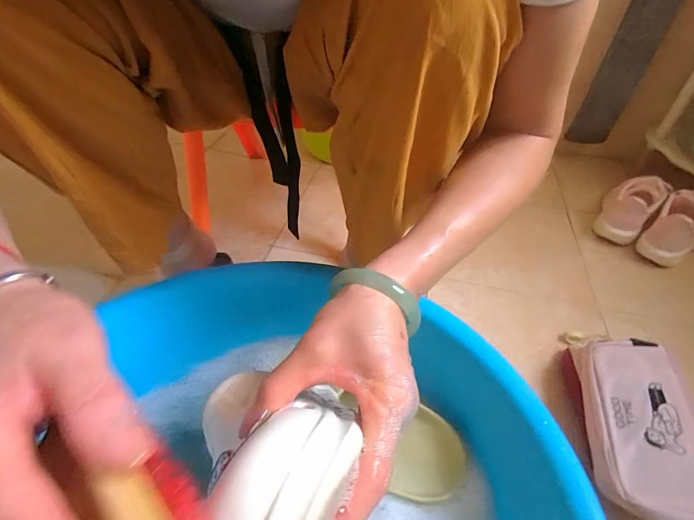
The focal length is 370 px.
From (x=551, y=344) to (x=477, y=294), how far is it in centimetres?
15.0

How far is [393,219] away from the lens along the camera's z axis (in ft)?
1.027

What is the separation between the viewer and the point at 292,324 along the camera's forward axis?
0.464m

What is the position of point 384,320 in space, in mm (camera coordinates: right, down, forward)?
(23, 37, 217)

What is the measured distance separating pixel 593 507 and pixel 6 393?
352mm

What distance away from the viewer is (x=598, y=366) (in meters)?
0.460

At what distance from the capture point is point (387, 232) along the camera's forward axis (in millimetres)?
327

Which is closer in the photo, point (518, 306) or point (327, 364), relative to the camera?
point (327, 364)

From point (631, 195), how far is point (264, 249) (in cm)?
74.1

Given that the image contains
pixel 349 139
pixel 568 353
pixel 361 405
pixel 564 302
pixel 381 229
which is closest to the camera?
pixel 361 405

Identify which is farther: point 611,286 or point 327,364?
point 611,286

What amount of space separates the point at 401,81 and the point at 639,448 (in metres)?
0.472

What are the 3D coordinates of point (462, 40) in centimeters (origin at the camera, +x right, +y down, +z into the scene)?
(6.4, -12.0, 20.0)

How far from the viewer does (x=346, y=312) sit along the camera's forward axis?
0.217m

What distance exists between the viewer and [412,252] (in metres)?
0.251

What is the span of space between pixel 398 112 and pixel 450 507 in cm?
34.9

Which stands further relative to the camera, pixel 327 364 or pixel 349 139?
pixel 349 139

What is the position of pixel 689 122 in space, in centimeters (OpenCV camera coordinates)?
(76.5, -30.6, 79.0)

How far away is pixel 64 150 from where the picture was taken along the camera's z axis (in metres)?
0.270

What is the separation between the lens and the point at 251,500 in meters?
0.142

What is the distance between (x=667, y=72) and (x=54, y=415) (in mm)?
1179

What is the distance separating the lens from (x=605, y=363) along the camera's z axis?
460 mm

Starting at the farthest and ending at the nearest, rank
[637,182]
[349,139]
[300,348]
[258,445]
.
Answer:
[637,182]
[349,139]
[300,348]
[258,445]
